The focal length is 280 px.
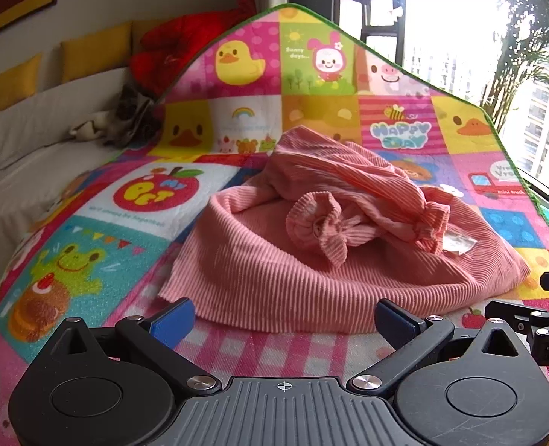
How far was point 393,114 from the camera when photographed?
61.5 cm

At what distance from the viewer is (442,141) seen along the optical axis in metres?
0.539

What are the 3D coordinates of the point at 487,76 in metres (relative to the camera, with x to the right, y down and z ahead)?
(1.457, -1.034, 1.332)

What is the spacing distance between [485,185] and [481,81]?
1.781m

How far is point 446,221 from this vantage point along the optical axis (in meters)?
0.231

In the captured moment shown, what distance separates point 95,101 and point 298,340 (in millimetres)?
1301

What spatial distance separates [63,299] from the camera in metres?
0.206

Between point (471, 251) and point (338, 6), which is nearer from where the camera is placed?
point (471, 251)

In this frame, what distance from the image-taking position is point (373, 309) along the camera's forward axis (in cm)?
18.9

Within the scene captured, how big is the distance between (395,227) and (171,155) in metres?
0.633

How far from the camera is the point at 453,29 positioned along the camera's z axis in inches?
67.97

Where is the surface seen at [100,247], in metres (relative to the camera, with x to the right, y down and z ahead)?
(-0.197, 0.026, 0.275)

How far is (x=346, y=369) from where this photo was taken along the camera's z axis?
0.170 metres

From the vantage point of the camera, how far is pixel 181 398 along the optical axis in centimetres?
6.0

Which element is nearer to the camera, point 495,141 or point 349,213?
point 349,213

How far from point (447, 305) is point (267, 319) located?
145 millimetres

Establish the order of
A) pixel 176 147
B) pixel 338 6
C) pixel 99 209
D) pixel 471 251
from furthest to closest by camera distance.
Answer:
1. pixel 338 6
2. pixel 176 147
3. pixel 99 209
4. pixel 471 251

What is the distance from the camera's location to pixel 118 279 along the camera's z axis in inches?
9.39

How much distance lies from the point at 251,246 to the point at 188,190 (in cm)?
19.9

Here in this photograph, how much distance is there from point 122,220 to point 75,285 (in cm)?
11.5

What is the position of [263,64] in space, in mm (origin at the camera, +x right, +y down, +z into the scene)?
(-29, -387, 610)

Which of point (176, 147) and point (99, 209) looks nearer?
point (99, 209)

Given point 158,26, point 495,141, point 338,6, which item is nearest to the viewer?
point 495,141
